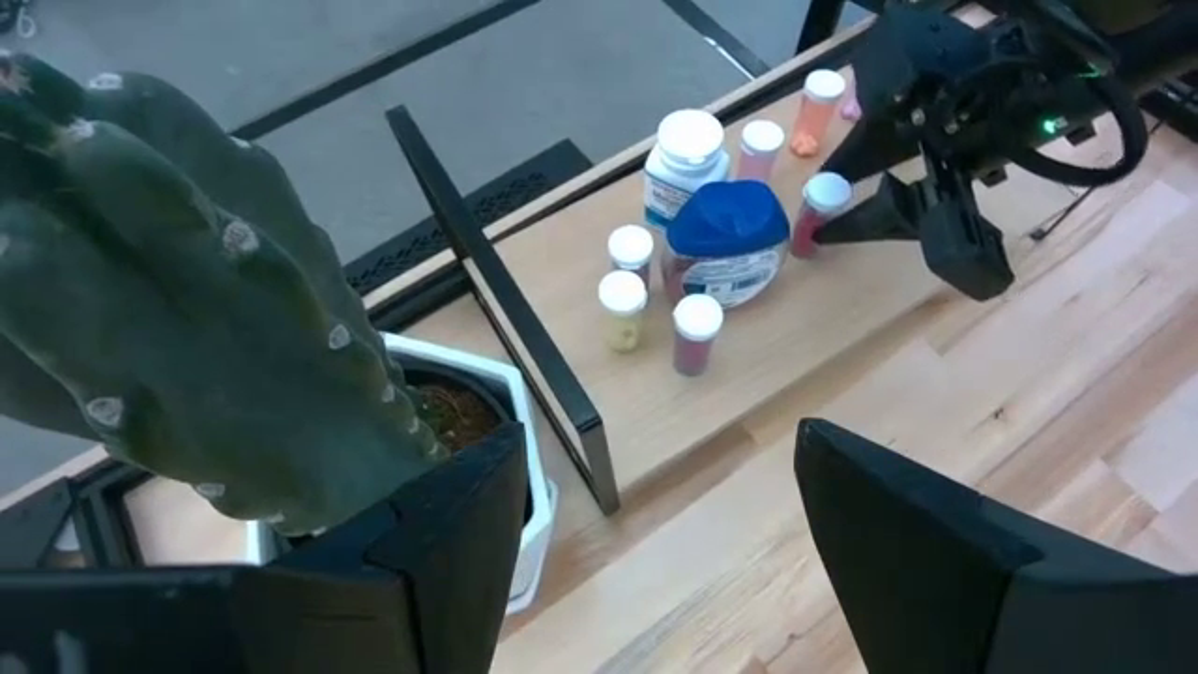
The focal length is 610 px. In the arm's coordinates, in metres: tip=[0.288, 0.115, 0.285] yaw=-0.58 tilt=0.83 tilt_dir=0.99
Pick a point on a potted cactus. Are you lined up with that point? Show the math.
Potted cactus: pixel (171, 337)
Spot straight below the gripper: (623, 598)
Offset right in the picture ~ -0.080 m
Offset up in the picture ~ 0.011 m
Picture right, in the arm's axes = (cos(yaw), sin(yaw)) = (cos(-0.58), sin(-0.58)) = (0.836, -0.548)
Picture up, in the arm's axes = (-sin(yaw), cos(yaw)) = (0.548, 0.836)
Move = offset right * picture right + offset up * picture up = -0.080 * (0.836, -0.548) + 0.011 * (0.548, 0.836) = (-0.061, 0.053) m
Target = tip + move = (0.288, 0.115) + (-0.061, 0.053) = (0.227, 0.168) m
Length of the move = sqrt((-0.061)**2 + 0.053**2) = 0.081 m
Lined up (within 0.02 m)? 0.081 >= 0.02, so no
